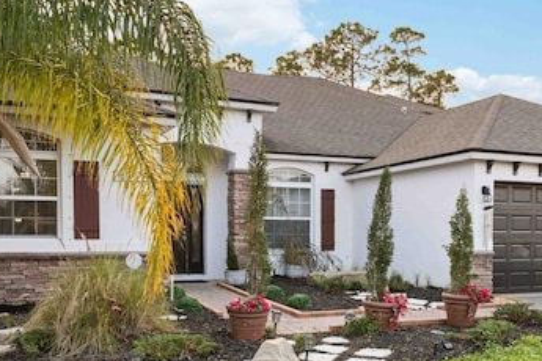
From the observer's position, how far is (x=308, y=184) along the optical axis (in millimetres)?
12783

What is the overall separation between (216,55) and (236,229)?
6.01 meters

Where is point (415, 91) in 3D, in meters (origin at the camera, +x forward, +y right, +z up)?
(26.66, 7.46, 4.57)

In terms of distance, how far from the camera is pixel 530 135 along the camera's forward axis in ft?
34.4

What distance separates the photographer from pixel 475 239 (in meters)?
9.65

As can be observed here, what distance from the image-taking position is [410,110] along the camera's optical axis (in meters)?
16.6

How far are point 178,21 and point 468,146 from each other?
20.6ft

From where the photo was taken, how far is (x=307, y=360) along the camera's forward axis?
5.41 meters

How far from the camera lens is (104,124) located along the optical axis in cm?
564

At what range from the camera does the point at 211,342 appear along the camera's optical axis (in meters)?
5.93

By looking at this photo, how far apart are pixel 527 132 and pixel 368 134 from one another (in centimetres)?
463

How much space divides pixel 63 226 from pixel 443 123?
340 inches

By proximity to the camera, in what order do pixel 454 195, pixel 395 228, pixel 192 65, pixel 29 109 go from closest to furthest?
pixel 192 65
pixel 29 109
pixel 454 195
pixel 395 228

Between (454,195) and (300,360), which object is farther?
(454,195)

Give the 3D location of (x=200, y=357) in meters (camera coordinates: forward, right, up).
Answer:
(5.68, -0.74, -1.87)

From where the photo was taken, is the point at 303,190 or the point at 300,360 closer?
the point at 300,360

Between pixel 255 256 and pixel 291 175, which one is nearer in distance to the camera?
pixel 255 256

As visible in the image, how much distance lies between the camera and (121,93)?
5941mm

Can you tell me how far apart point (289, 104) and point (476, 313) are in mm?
8654

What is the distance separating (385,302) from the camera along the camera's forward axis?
22.6 feet

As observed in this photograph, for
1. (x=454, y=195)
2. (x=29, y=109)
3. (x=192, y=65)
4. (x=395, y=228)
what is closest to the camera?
(x=192, y=65)

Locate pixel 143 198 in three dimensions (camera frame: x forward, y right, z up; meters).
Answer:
(5.65, -1.33, -0.19)

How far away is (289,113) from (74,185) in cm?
652
